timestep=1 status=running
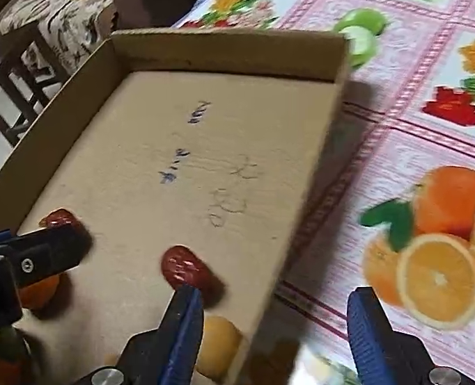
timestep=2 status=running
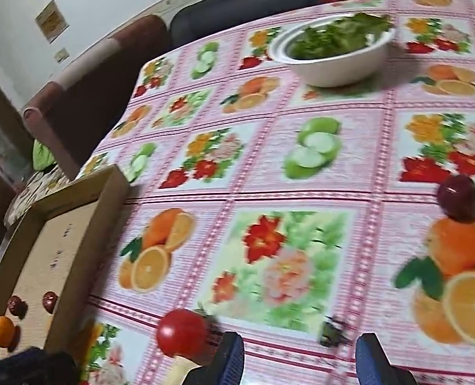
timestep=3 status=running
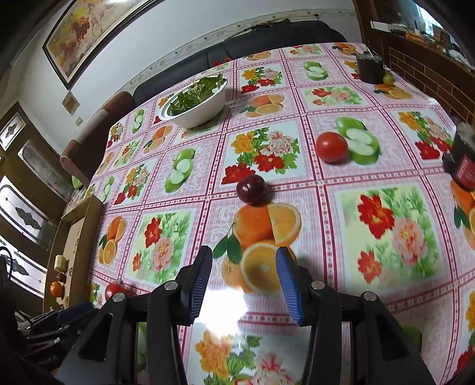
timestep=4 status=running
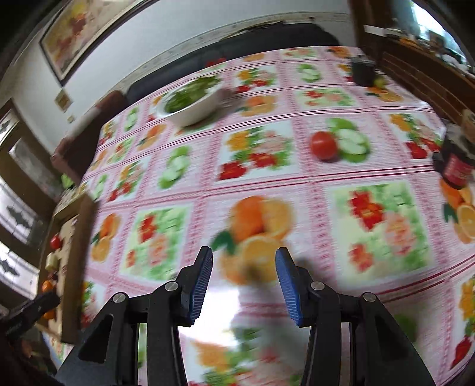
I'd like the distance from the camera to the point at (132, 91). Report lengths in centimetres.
~118.6 cm.
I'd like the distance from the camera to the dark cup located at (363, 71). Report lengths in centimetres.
~22.2 cm.
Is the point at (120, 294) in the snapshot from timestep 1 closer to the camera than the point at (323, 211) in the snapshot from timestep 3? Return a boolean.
False
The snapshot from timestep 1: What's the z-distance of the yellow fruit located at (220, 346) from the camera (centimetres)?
~17.1 cm.
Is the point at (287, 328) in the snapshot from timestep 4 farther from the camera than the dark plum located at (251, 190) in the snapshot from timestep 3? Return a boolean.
False
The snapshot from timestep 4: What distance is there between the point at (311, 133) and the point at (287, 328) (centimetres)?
~21.9 cm.
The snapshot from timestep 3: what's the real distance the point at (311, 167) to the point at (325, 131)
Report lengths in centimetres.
~6.4 cm.
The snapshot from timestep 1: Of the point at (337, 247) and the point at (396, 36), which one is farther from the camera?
The point at (396, 36).
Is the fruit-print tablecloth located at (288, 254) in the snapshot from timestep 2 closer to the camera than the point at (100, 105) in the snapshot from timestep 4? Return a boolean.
True
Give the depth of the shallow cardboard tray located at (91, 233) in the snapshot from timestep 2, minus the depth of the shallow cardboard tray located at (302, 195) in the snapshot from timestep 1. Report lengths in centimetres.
10.8 cm.
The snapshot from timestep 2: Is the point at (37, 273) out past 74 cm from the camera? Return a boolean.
False
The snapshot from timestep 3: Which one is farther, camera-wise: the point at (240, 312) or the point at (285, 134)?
The point at (285, 134).
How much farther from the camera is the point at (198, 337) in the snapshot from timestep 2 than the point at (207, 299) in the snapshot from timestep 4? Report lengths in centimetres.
3.2 cm.
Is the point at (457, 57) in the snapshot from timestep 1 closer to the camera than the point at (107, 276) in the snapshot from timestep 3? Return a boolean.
False
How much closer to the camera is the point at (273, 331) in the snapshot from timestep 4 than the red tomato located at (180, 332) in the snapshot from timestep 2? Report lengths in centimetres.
6.1 cm.
